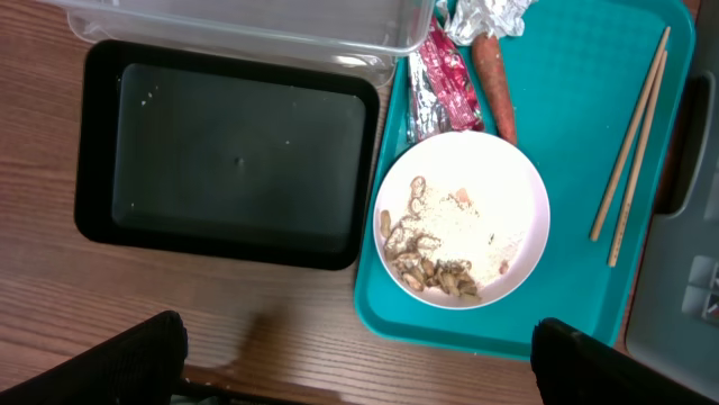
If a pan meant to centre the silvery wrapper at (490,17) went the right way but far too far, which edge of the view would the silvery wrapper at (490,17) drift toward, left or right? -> Left
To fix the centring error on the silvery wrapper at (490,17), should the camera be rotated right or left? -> Right
